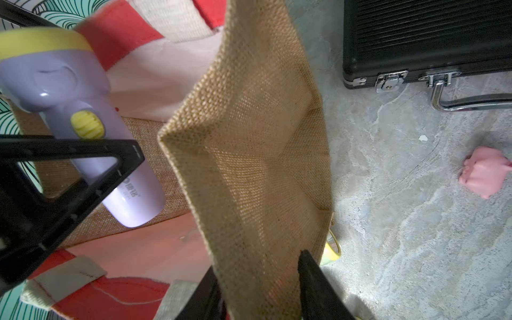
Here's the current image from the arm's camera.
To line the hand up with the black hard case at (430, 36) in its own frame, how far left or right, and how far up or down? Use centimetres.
17.1 centimetres to the right, then 11.0 centimetres up.
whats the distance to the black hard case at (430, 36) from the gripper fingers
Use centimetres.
About 25.4 centimetres.
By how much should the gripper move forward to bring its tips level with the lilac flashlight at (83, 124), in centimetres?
About 4.7 centimetres.
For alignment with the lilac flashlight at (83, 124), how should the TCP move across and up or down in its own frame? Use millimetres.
113 millimetres to the left, then 55 millimetres up.
